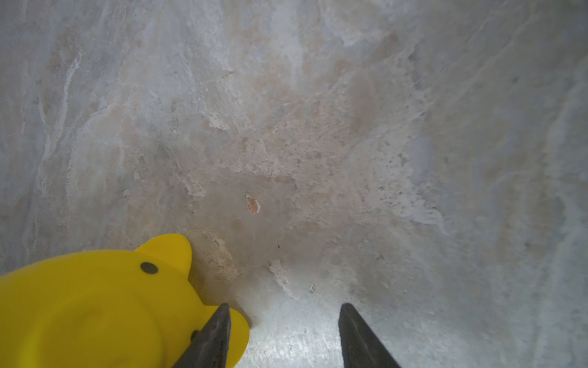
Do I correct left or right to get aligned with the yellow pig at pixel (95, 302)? left
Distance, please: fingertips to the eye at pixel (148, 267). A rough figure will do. around 0.07m
